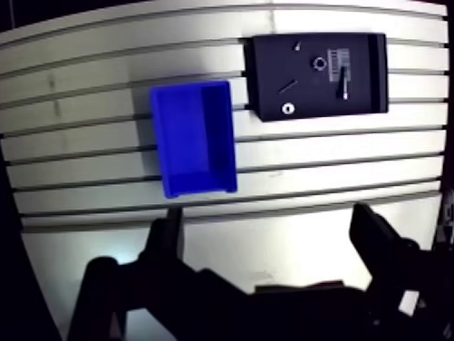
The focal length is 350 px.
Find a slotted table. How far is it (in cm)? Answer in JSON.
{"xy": [79, 145], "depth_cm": 52.7}
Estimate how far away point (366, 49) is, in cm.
47.8
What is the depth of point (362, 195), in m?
0.57
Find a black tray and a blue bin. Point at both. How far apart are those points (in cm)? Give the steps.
Black tray: pixel (376, 64), depth: about 47.1 cm
Blue bin: pixel (193, 136), depth: about 52.5 cm
Difference across the image: about 30.2 cm
Depth difference = 52.5 - 47.1 = 5.4 cm
Distance = sqrt(difference across the image^2 + depth difference^2) = sqrt(30.2^2 + 5.4^2) = 30.7 cm
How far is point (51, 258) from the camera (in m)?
0.58
